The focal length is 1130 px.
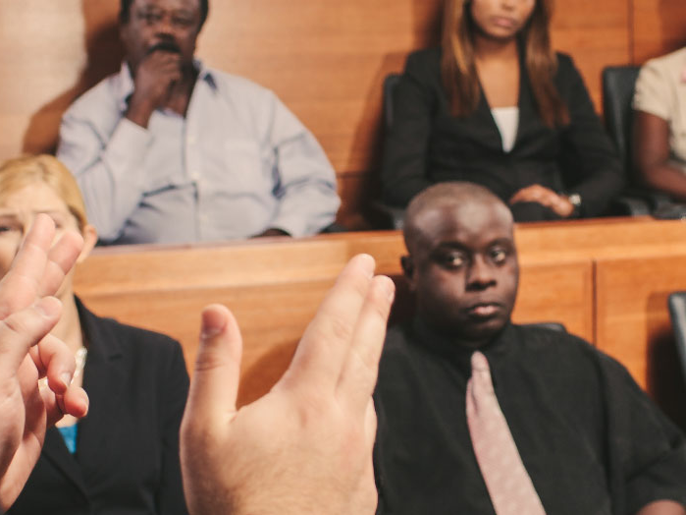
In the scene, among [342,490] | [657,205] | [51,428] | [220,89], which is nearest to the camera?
[342,490]

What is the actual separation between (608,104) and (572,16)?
454mm

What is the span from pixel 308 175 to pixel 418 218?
3.35 feet

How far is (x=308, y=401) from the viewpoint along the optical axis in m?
0.56

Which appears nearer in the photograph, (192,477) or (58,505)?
(192,477)

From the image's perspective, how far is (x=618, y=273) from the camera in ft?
7.16

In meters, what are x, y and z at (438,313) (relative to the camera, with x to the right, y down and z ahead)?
(0.15, 0.09, 1.82)

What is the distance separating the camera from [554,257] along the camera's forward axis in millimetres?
2177

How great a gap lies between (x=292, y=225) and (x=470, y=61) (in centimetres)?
69

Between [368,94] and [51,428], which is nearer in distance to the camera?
[51,428]

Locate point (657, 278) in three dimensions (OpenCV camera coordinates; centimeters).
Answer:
(62, 4, 221)

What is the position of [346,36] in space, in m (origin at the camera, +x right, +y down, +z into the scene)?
(0.01, -0.67, 3.44)

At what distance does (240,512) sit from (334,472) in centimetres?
5

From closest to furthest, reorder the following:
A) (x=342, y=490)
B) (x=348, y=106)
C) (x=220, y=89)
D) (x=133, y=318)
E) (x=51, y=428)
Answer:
(x=342, y=490) → (x=51, y=428) → (x=133, y=318) → (x=220, y=89) → (x=348, y=106)

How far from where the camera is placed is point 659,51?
3.64m

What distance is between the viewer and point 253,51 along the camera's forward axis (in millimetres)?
3394

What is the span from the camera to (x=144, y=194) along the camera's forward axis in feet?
9.12

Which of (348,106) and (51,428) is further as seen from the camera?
(348,106)

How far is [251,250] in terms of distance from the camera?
2039 millimetres

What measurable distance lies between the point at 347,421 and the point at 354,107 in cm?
295

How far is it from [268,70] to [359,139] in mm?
347

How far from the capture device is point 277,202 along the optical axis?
2847 mm

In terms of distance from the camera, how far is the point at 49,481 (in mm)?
1554
